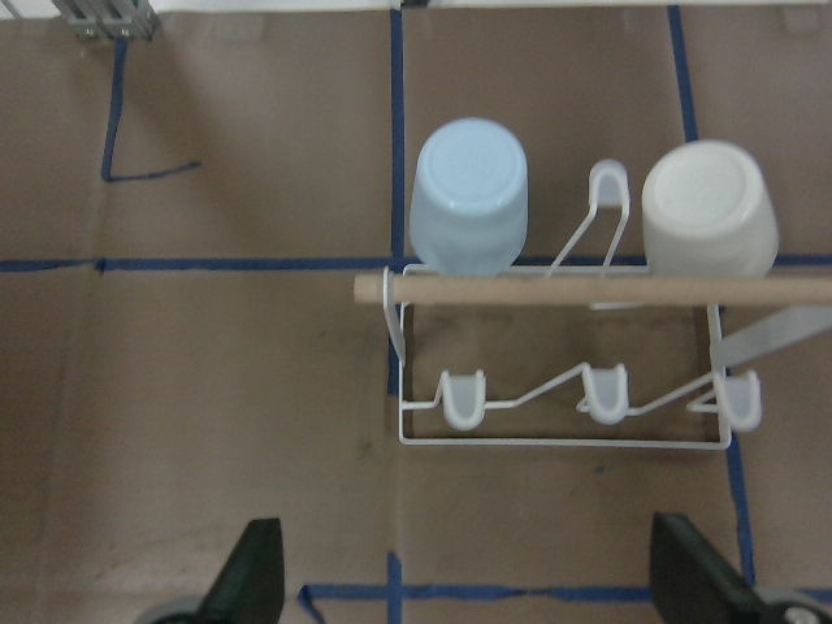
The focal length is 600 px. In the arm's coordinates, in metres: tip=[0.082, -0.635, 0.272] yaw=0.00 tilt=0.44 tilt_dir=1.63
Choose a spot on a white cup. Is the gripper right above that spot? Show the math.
White cup: at (706, 204)
Going straight down, the gripper lands at: (451, 523)
Error right in the image: about 0.135 m
Error up in the image: about 0.153 m
Image right, in the arm's axes = (cos(yaw), sin(yaw)) = (cos(0.00), sin(0.00)) = (1.000, 0.000)
Image up, in the arm's axes = (-sin(yaw), cos(yaw)) = (0.000, 1.000)
Move = error right * image right + error up * image up = 0.135 * (1.000, 0.000) + 0.153 * (0.000, 1.000) = (0.135, 0.153) m
Target = tip + move = (0.082, -0.635) + (0.135, 0.153) = (0.217, -0.482) m
Length of the move = sqrt(0.135^2 + 0.153^2) = 0.204 m
Lined up (within 0.02 m)? 0.204 >= 0.02, so no
